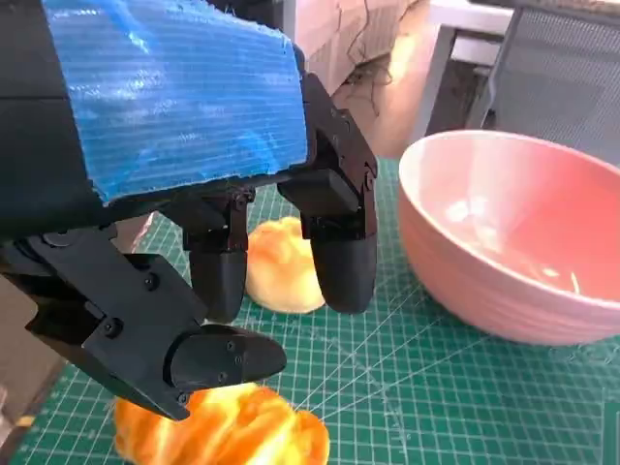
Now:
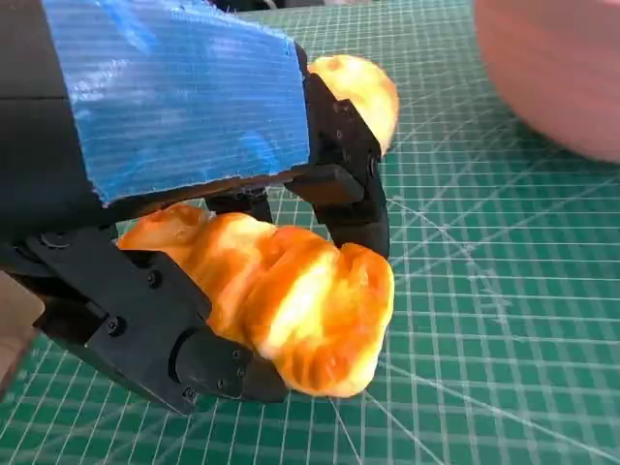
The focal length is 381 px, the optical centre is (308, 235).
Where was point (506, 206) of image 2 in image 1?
[412, 354]
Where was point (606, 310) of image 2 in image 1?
[473, 445]
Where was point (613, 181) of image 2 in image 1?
[486, 340]
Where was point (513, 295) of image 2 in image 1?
[414, 431]
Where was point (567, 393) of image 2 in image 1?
out of view
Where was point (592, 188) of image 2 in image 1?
[471, 344]
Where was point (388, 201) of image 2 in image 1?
[328, 341]
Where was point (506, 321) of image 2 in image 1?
[407, 452]
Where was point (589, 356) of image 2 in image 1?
out of view
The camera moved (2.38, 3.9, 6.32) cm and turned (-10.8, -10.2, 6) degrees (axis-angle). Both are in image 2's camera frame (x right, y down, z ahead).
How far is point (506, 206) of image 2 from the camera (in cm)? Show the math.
Match in image 1: (412, 354)
Lens distortion: small
With the camera's turn undone = (412, 354) rotated by (10.8, 10.2, -6) degrees = (493, 269)
Disparity in y = 269 − 206 = 63 px
Pixels from centre = 269 − 235 = 34 px
Depth = (focal length × move down − pixels from centre × move ahead) / disparity = (381 × 3.9 − 34 × 6.32) / 63 = (1485.9 − 214.88) / 63 = 1271.02 / 63 = 20.2 cm
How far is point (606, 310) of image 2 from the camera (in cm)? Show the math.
Match in image 1: (473, 445)
Lens distortion: small
With the camera's turn undone = (473, 445) rotated by (10.8, 10.2, -6) degrees = (562, 353)
Disparity in x = 562 − 606 = -44 px
Pixels from centre = 562 − 308 = 254 px
Depth = (focal length × move right − pixels from centre × move ahead) / disparity = (381 × 2.38 − 254 × 6.32) / (-44) = (906.78 − 1605.28) / (-44) = -698.5 / (-44) = 15.9 cm
